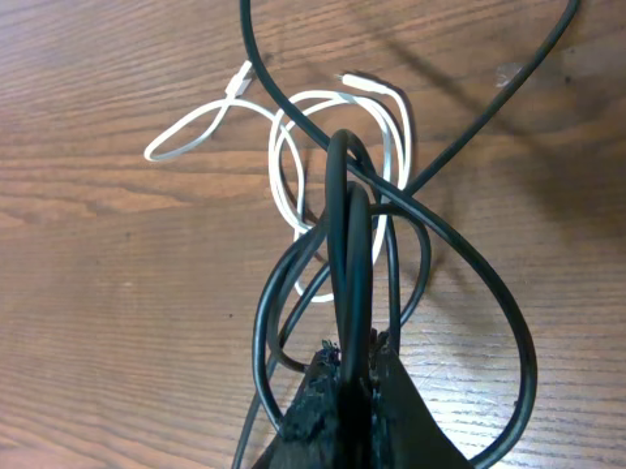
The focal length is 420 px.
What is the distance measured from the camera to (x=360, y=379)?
81 mm

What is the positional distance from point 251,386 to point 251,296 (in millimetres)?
54

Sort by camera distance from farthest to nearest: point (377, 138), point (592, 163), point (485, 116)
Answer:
point (377, 138) → point (485, 116) → point (592, 163)

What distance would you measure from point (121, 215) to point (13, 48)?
228 millimetres

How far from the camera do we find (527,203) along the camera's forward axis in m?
0.194

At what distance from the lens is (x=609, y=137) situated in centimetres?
18.0

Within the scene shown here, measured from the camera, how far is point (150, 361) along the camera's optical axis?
0.297m

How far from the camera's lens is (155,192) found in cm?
30.9

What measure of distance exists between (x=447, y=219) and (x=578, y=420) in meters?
0.107

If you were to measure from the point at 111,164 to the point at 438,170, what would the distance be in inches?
9.79

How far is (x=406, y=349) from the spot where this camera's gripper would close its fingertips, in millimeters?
130

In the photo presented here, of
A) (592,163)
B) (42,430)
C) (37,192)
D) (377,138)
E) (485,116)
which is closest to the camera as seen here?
(592,163)

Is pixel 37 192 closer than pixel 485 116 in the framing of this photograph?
No

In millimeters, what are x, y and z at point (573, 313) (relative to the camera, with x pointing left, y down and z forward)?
(-117, 36, 181)

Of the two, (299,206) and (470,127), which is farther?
(299,206)

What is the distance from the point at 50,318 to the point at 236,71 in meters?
0.247

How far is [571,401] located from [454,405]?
52mm

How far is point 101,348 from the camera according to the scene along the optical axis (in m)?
0.322

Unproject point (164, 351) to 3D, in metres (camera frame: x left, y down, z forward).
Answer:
(0.099, 0.079, 0.292)

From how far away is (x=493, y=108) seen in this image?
20.3 cm

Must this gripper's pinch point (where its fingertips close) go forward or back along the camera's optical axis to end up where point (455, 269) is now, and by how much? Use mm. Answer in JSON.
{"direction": "forward", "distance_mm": 112}

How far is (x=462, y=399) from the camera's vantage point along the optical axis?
200 millimetres

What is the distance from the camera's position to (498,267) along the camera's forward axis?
0.198 m

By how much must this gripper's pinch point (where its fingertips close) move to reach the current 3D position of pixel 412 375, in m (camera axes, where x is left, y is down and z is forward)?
(-0.044, 0.038, 0.118)

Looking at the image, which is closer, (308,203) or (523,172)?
(523,172)

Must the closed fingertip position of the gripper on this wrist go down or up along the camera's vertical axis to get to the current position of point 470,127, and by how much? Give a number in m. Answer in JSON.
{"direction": "up", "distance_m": 0.089}

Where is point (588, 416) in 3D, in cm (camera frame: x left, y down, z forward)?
(-12.0, 8.0, 17.5)
